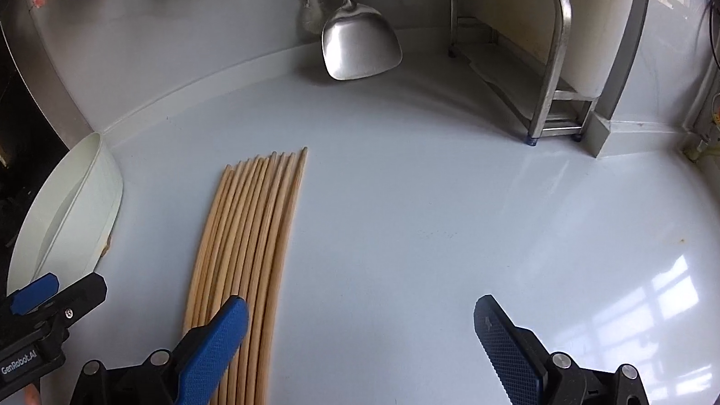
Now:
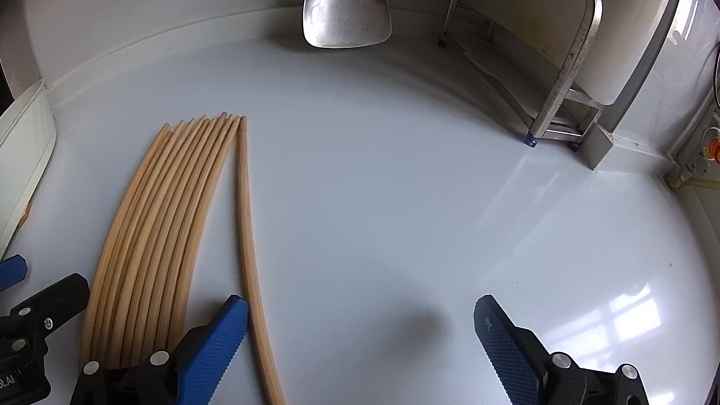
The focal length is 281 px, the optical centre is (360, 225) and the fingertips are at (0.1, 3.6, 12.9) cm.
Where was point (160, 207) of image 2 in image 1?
[237, 235]
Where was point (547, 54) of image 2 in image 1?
[538, 55]
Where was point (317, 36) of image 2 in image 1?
[338, 70]
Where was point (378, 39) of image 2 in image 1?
[391, 64]
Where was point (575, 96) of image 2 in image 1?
[562, 95]
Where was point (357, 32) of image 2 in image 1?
[372, 61]
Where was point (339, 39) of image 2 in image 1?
[357, 70]
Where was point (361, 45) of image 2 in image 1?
[377, 72]
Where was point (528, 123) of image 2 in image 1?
[526, 124]
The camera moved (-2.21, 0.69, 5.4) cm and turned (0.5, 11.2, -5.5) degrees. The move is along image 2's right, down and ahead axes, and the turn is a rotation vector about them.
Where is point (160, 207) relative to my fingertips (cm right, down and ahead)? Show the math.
Same point in image 1: (237, 235)
Lens distortion: too large to triangulate
Depth ≈ 13.4 cm
Right of the camera ≈ -11.7 cm
Down from the camera ≈ -1.1 cm
Offset = (right, down, depth) − fingertips = (-11.7, -1.1, 13.4) − (0.1, 3.6, 12.9) = (-11.8, -4.7, 0.5) cm
Between the fingers? no
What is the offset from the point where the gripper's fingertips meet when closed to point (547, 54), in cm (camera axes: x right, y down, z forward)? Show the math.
Same point in image 1: (538, 55)
Lens distortion: too large to triangulate
Depth ≈ 18.1 cm
Right of the camera ≈ 17.4 cm
Down from the camera ≈ -16.0 cm
Offset = (right, down, depth) − fingertips = (17.4, -16.0, 18.1) − (0.1, 3.6, 12.9) = (17.3, -19.6, 5.2) cm
Between the fingers? no
